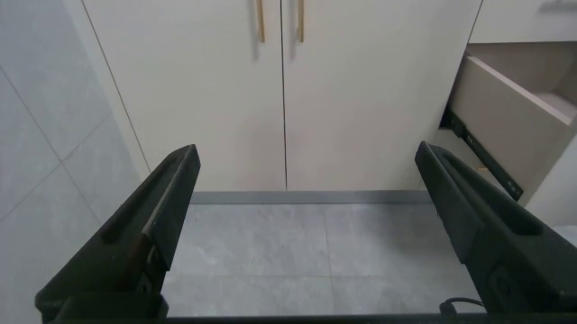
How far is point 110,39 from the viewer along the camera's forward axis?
62.9 centimetres

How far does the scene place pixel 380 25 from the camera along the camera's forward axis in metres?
0.620

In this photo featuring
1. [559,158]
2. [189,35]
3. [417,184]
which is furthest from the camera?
[417,184]

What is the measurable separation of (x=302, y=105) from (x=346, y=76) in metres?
0.130

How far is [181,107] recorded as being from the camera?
0.741m

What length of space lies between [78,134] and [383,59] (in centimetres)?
69.9

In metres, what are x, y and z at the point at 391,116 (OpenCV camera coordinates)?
(0.271, -0.132, 0.766)

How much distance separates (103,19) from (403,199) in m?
1.004

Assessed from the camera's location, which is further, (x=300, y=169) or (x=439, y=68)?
(x=300, y=169)

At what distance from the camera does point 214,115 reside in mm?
758

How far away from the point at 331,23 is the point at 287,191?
20.12 inches

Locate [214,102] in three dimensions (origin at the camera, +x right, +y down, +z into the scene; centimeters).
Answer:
(-18.9, -16.3, 73.3)

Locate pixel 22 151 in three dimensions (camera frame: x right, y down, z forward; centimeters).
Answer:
(-45.6, -2.6, 48.8)

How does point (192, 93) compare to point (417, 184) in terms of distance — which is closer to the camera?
point (192, 93)

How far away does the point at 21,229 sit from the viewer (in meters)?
0.483

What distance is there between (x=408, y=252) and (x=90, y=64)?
0.992 meters

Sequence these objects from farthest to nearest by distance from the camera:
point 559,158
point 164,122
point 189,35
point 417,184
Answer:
point 417,184, point 164,122, point 189,35, point 559,158

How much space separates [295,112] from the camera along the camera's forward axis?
753mm

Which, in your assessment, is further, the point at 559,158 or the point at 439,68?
the point at 439,68

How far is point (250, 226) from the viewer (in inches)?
38.48

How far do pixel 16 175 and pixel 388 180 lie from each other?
884 millimetres

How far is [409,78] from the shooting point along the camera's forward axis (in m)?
0.698

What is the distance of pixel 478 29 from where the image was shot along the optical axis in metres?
0.629
